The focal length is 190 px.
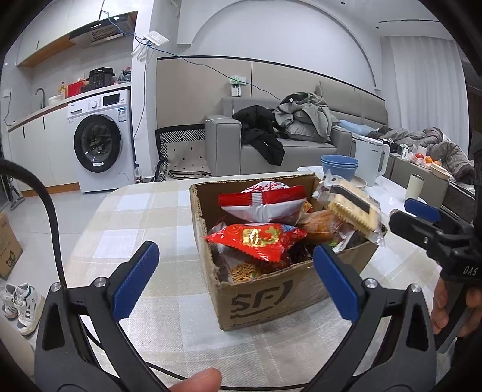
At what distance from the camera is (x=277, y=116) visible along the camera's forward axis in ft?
5.637

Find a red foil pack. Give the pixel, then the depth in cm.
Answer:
[259, 238], 14.4 cm

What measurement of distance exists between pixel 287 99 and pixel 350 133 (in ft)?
2.515

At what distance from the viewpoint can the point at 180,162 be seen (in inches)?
78.17

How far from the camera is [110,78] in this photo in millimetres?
1303

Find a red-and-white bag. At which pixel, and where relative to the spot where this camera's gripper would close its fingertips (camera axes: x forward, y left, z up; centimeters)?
(262, 202), offset (4.4, -2.5, 2.2)

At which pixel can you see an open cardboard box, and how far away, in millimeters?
(271,302), 140 millimeters

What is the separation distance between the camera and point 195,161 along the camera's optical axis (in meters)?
2.030

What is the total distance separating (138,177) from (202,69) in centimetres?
131.3

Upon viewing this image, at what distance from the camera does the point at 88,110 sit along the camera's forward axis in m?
1.032

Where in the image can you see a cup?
(417,187)

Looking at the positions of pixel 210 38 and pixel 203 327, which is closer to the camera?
pixel 203 327

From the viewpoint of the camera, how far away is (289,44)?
5.799 feet

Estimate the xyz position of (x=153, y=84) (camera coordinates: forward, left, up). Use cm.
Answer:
(148.0, 80.1, 103.0)

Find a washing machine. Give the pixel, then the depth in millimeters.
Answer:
[100,145], 1255 millimeters

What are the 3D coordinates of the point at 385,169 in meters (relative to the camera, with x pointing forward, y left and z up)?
(0.755, -0.800, 0.107)

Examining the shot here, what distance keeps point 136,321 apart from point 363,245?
268mm

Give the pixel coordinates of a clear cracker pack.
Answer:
[352,211]

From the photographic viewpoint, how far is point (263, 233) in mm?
148

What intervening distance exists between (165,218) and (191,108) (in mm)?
1772

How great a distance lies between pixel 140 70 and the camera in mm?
1075

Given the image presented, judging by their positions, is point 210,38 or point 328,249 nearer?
point 328,249

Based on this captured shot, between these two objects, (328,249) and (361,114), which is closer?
(328,249)
